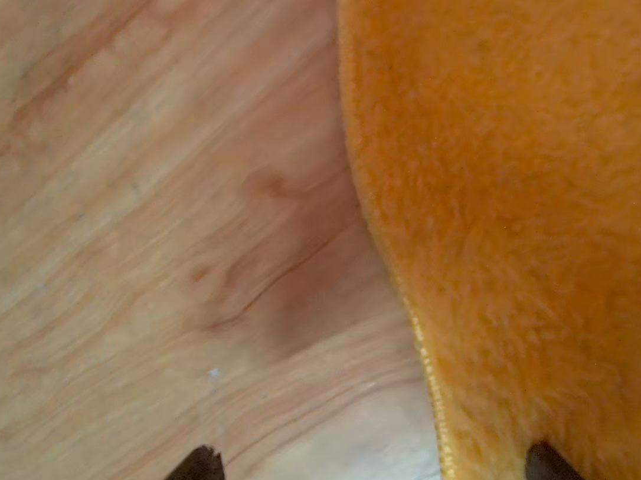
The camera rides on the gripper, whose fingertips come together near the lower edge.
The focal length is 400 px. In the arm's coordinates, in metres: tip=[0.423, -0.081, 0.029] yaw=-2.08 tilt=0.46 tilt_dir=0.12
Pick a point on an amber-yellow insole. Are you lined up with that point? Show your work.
Amber-yellow insole: pixel (545, 66)
Going straight down, the gripper lands at: (385, 437)
Offset right in the image ≈ 0.035 m
Offset up in the image ≈ 0.086 m
Image right, in the arm's axes = (cos(yaw), sin(yaw)) = (cos(-2.08), sin(-2.08)) = (-0.487, -0.873)
Image up, in the arm's axes = (-sin(yaw), cos(yaw)) = (0.873, -0.487)
Move = offset right · image right + offset up · image up = 0.035 · (-0.487, -0.873) + 0.086 · (0.873, -0.487) = (0.058, -0.072) m
New position = tip + move = (0.423, -0.081) + (0.058, -0.072) = (0.481, -0.153) m
Length of the move = √(0.058² + (-0.072)²) = 0.092 m
Lined up (within 0.02 m)? 0.092 ≥ 0.02, so no
